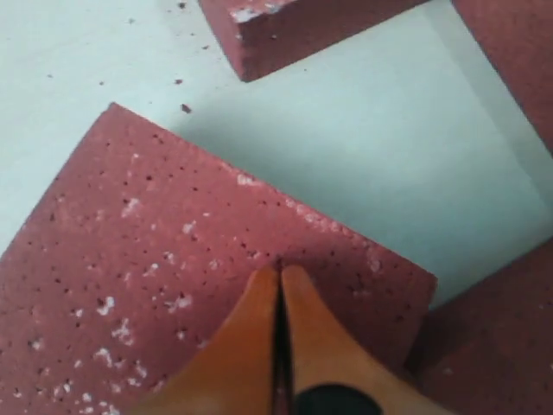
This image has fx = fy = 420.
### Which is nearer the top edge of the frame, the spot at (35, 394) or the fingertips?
the fingertips

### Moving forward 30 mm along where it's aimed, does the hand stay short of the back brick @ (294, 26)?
yep

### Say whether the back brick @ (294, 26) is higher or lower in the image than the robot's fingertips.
higher

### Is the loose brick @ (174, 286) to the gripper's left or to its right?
left

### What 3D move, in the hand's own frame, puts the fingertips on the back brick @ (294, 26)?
right 6 mm / up 73 mm / forward 75 mm

